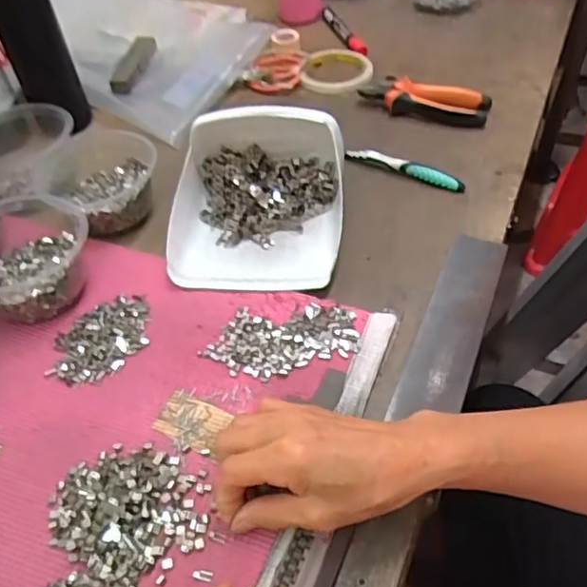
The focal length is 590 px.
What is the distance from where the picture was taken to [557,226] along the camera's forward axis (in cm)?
143.0

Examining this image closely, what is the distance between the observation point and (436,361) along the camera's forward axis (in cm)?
45.2

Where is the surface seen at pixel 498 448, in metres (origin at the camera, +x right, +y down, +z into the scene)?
(0.119, 0.090, 0.335)

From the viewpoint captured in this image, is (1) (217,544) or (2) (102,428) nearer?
(1) (217,544)

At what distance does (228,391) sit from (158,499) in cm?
9.4

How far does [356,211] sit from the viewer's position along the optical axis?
573 millimetres

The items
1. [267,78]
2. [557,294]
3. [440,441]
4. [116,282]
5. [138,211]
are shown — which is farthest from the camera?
[557,294]

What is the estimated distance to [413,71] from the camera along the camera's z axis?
2.551ft

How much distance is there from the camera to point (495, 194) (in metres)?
0.589

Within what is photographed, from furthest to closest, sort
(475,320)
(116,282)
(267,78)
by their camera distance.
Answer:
(267,78)
(116,282)
(475,320)

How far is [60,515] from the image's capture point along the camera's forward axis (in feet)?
1.247

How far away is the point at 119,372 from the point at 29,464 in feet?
0.296

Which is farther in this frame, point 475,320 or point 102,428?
point 475,320

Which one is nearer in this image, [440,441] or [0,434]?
[440,441]

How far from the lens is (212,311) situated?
0.497 meters

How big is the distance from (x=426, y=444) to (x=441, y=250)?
24.0cm

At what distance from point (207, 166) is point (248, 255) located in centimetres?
11.6

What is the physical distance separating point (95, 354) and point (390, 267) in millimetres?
258

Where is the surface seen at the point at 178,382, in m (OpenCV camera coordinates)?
(-0.088, 0.069, 0.451)

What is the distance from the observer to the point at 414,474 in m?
0.328

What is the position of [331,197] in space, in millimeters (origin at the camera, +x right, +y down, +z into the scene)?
(37, -91, 569)

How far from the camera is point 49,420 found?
43.5 centimetres

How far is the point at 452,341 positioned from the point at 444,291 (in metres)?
0.050
